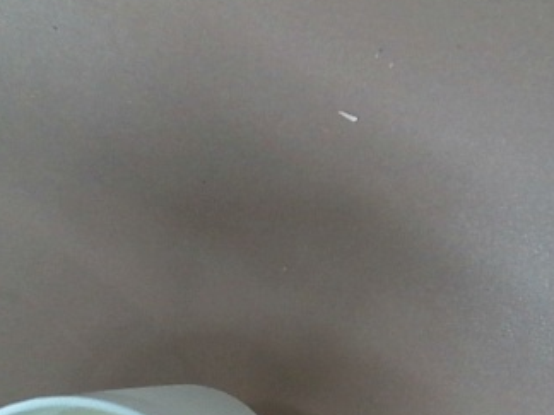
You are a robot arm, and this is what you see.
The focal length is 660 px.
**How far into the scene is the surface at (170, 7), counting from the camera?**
About 225 mm from the camera.

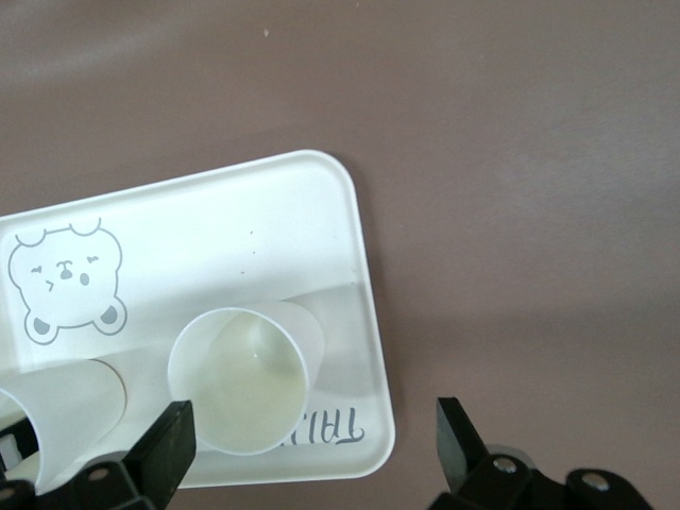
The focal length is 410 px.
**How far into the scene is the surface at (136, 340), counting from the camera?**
About 310 mm from the camera.

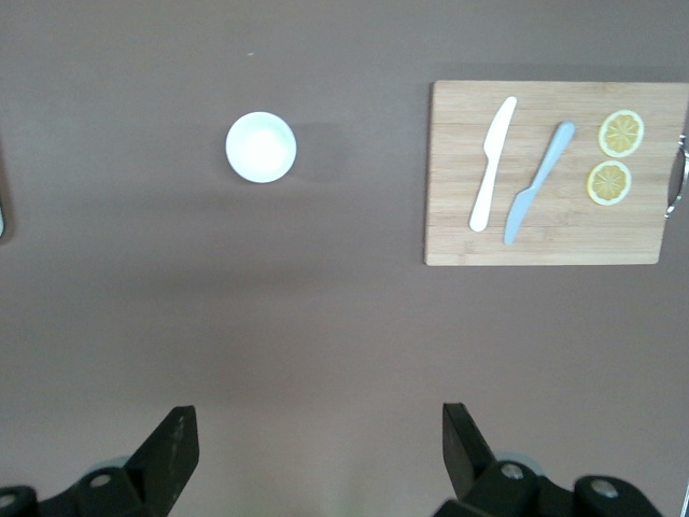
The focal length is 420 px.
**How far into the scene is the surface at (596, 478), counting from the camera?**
About 97 mm from the camera.

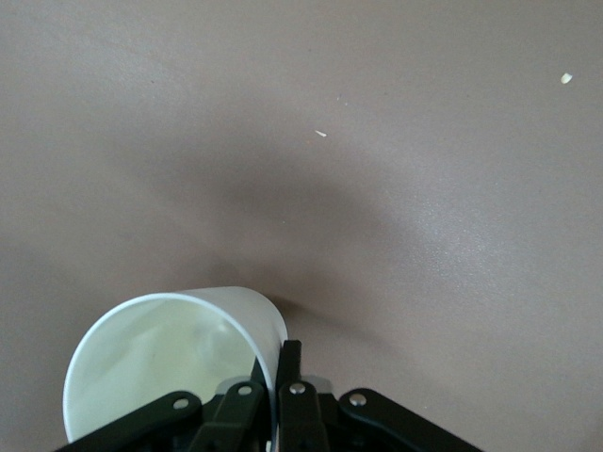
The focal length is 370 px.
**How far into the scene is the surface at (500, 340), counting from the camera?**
About 192 mm from the camera.

